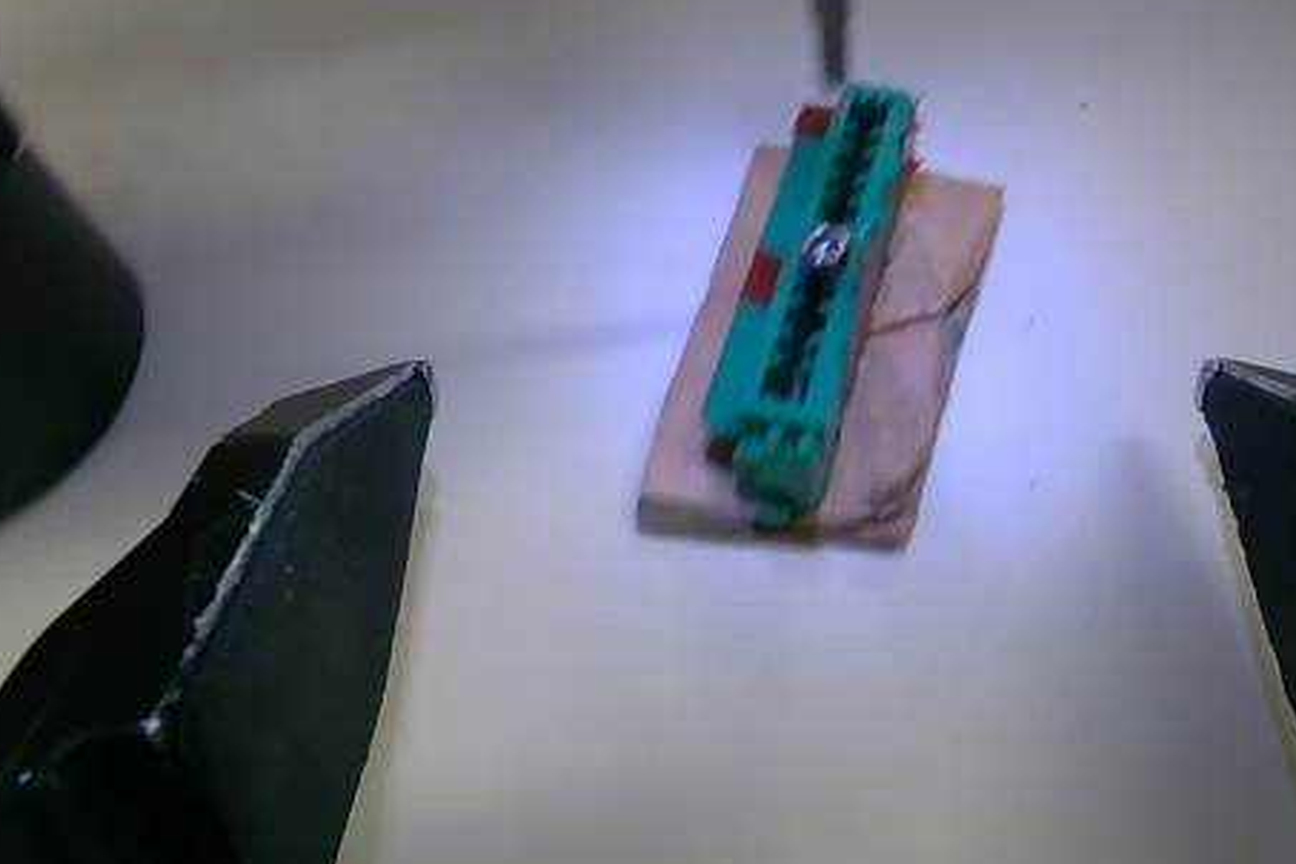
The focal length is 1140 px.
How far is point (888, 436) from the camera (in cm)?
11.3
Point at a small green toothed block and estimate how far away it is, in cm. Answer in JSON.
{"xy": [779, 387], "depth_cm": 10.5}
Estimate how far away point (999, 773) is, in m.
0.095
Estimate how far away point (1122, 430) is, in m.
0.113
